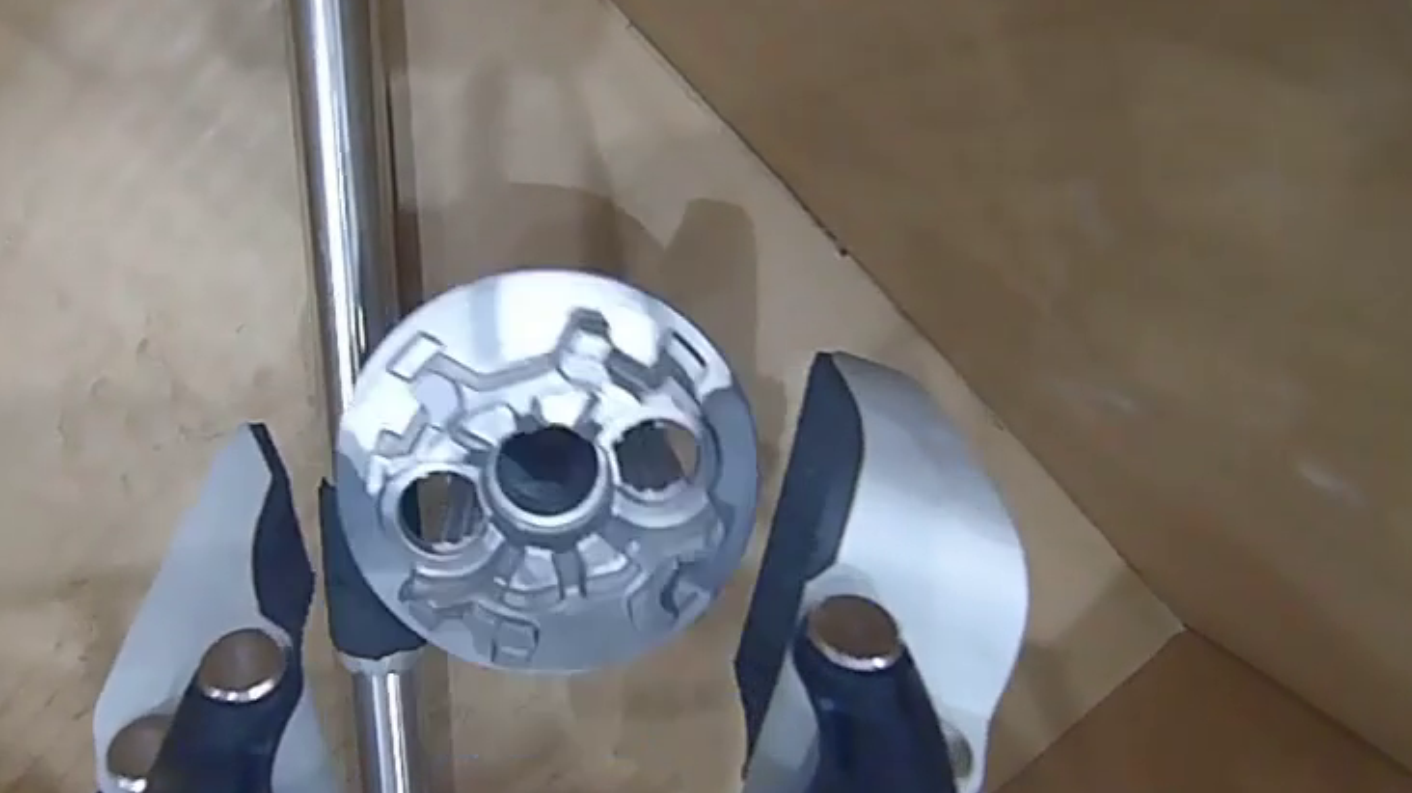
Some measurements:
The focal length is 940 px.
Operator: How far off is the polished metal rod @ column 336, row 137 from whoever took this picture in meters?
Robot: Maybe 0.152 m.
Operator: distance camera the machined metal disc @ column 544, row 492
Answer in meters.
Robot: It's 0.129 m away.
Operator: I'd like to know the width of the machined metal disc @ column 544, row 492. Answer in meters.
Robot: My estimate is 0.056 m.
